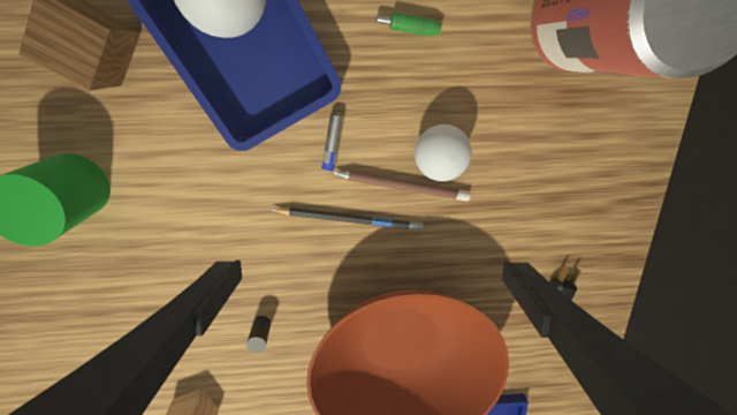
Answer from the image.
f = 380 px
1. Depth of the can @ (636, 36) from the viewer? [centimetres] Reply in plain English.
Somewhere near 18.9 centimetres.
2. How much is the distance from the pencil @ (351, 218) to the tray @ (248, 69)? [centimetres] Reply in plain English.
Around 13.9 centimetres.
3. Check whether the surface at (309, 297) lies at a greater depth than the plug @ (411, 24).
Yes.
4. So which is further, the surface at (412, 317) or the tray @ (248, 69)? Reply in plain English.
My answer is the surface at (412, 317).
